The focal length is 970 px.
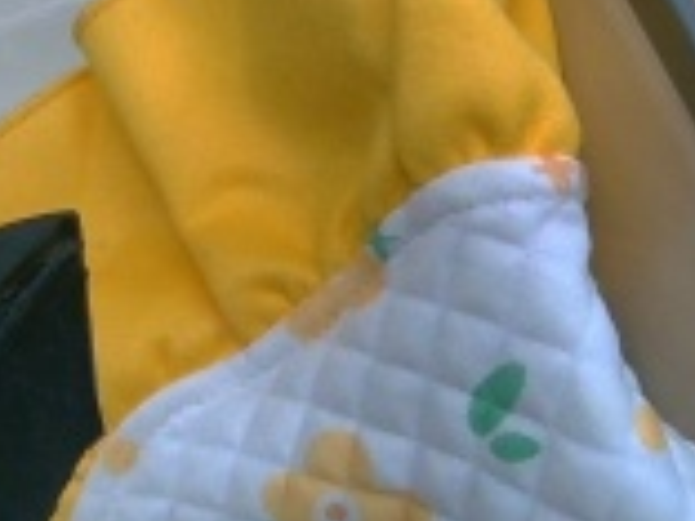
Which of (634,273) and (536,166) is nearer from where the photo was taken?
(536,166)

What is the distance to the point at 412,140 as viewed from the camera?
0.468 feet

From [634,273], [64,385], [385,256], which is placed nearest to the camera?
[64,385]

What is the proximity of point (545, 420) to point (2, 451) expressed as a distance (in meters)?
0.080

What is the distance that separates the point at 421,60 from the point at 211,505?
0.087 meters

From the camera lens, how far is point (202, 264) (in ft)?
0.589

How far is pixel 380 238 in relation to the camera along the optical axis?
0.155 metres

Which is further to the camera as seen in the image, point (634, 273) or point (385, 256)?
point (634, 273)

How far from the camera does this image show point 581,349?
133 mm

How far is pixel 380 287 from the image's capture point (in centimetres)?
15.6

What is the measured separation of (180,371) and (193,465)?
1.7cm

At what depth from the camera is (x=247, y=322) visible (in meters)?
0.175

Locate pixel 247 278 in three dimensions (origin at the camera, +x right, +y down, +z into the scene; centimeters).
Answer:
(-1.8, 0.3, 17.6)

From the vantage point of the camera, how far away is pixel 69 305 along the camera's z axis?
0.299 ft

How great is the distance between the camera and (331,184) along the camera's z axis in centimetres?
17.1

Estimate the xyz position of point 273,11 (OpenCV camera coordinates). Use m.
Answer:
(-0.013, -0.044, 0.169)

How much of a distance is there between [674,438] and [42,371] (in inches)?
3.72

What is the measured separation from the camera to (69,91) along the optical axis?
199 millimetres

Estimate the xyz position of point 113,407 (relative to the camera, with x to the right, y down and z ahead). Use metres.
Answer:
(-0.043, 0.027, 0.181)

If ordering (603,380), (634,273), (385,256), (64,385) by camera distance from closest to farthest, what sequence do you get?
(64,385) → (603,380) → (385,256) → (634,273)

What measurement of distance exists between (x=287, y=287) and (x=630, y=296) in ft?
0.222

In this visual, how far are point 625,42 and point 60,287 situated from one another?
12.1 centimetres

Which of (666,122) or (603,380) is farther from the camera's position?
(666,122)
